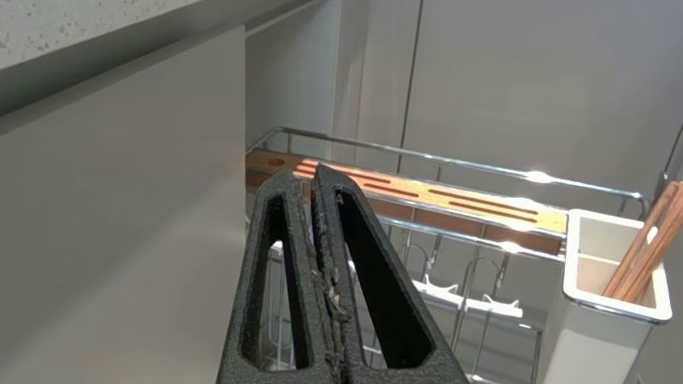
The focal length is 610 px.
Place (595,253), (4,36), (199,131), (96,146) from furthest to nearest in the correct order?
(595,253) → (199,131) → (96,146) → (4,36)

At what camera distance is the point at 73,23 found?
240 mm

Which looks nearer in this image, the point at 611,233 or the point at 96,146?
the point at 96,146

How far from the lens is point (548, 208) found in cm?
63.4

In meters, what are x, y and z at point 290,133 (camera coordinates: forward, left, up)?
(0.773, 0.069, 0.074)

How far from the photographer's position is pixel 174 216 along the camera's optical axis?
404mm

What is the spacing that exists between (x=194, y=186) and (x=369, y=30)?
1.428 feet

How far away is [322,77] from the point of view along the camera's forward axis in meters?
0.752

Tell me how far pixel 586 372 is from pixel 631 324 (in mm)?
64

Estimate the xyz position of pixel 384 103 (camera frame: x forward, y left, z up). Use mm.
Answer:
(819, -52, 115)

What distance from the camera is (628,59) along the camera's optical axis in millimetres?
721

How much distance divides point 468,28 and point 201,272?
46.2 centimetres

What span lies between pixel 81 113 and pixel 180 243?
152 millimetres

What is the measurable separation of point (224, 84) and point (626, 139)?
0.518 m

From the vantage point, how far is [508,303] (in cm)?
63.6

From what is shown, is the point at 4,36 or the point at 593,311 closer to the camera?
the point at 4,36

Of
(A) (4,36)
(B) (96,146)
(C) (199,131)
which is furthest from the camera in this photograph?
(C) (199,131)

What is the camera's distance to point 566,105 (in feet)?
2.483

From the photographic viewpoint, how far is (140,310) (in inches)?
15.11

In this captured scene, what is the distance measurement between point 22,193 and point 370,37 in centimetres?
59.1

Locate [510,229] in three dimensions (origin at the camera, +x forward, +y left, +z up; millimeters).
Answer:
(611, -160, -37)

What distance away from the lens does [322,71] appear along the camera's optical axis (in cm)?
74.9

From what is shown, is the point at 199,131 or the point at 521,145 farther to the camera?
the point at 521,145
